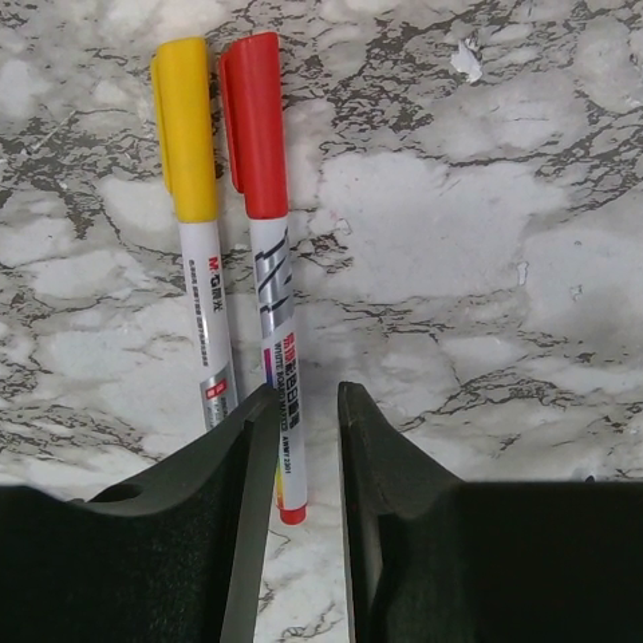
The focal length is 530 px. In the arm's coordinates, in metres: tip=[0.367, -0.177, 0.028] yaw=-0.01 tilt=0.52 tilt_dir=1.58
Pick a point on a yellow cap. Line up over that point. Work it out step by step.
Yellow cap: at (181, 63)
Going straight down, the gripper lands at: (309, 375)
Gap right in the picture ≈ -0.028 m
Gap up in the picture ≈ 0.085 m
Picture right, in the arm's axes = (cos(yaw), sin(yaw)) = (cos(-0.01), sin(-0.01)) = (1.000, -0.010)
Picture up, in the arm's axes = (-sin(yaw), cos(yaw)) = (0.010, 1.000)
Move = gap right × picture right + gap up × picture up = -0.028 × (1.000, -0.010) + 0.085 × (0.010, 1.000) = (-0.027, 0.085) m
Target = tip + move = (0.367, -0.177) + (-0.027, 0.085) = (0.340, -0.092) m
Length of the move = √((-0.027)² + 0.085²) = 0.089 m
Lined up to begin with (within 0.02 m)? 0.089 ≥ 0.02, so no
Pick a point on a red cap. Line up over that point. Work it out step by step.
Red cap: at (249, 66)
Going straight down, the gripper lands at: (309, 375)
Gap right in the picture ≈ -0.012 m
Gap up in the picture ≈ 0.084 m
Picture right, in the arm's axes = (cos(yaw), sin(yaw)) = (cos(-0.01), sin(-0.01)) = (1.000, -0.010)
Picture up, in the arm's axes = (-sin(yaw), cos(yaw)) = (0.010, 1.000)
Move = gap right × picture right + gap up × picture up = -0.012 × (1.000, -0.010) + 0.084 × (0.010, 1.000) = (-0.011, 0.084) m
Target = tip + move = (0.367, -0.177) + (-0.011, 0.084) = (0.356, -0.093) m
Length of the move = √((-0.011)² + 0.084²) = 0.085 m
Lined up to begin with (within 0.02 m)? 0.085 ≥ 0.02, so no
